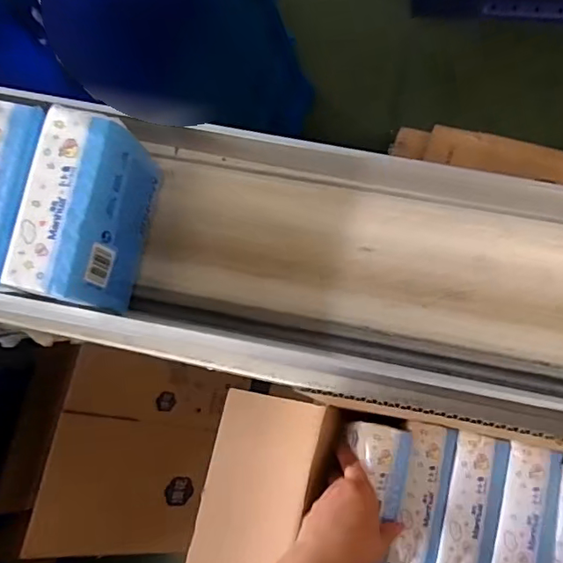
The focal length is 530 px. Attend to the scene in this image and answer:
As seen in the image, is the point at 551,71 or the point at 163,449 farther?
the point at 551,71

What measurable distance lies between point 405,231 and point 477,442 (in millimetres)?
219

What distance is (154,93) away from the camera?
3.123 ft

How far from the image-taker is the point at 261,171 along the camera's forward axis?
49.5 centimetres

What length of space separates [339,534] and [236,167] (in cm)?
32.6

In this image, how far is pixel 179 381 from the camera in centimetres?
105.0

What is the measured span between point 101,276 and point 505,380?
32.8cm

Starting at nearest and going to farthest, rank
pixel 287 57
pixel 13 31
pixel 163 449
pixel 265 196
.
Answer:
pixel 265 196 < pixel 13 31 < pixel 163 449 < pixel 287 57

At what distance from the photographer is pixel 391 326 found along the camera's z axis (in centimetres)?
43.6

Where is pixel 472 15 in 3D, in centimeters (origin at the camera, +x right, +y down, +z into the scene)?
(48.4, -66.1, 135.9)

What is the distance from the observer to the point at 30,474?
3.651 feet

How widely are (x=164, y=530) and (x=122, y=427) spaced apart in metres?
0.226

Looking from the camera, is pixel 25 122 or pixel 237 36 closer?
pixel 25 122

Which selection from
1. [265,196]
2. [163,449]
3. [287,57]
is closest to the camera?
[265,196]

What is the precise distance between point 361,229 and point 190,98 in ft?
2.190

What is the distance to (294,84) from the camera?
1280 mm

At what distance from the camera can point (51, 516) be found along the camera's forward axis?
91.2 cm

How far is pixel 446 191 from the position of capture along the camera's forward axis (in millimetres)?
440

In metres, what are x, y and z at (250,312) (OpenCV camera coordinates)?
(-0.025, 0.029, 0.469)

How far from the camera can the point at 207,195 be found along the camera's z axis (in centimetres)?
49.8

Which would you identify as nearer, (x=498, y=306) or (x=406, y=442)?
(x=498, y=306)

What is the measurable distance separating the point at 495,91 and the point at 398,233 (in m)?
1.043

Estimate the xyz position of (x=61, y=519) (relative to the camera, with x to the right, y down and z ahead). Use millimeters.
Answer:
(-371, 407, 923)
